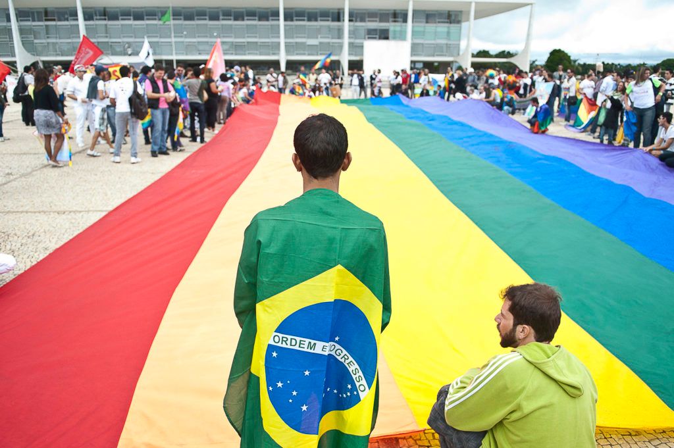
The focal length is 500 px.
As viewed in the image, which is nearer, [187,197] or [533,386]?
[533,386]

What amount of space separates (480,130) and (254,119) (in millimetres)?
3506

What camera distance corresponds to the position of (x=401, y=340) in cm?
259

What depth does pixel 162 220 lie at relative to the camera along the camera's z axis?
412cm

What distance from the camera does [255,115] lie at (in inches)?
326

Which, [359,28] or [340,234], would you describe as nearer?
[340,234]

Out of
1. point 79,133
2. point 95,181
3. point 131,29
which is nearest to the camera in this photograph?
point 95,181

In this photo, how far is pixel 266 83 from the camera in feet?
62.2

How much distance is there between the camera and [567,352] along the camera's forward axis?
4.96ft

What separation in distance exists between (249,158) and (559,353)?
4.87 m

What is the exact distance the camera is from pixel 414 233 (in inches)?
148

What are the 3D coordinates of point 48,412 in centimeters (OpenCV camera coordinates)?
(-123, 81, 215)

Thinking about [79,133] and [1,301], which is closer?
[1,301]

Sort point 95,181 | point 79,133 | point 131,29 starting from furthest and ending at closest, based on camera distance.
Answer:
point 131,29
point 79,133
point 95,181

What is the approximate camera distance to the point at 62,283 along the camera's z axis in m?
3.19

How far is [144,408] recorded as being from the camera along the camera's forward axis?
7.06 feet

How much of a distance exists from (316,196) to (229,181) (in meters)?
3.87

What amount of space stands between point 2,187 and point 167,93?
2584 mm

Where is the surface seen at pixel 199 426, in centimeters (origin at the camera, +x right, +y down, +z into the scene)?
(-57, 84, 210)

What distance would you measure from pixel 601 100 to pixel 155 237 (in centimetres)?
978

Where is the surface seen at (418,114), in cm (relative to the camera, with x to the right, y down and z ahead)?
(140, -188, 866)

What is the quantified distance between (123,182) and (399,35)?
97.9 ft

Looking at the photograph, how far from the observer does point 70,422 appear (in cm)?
210
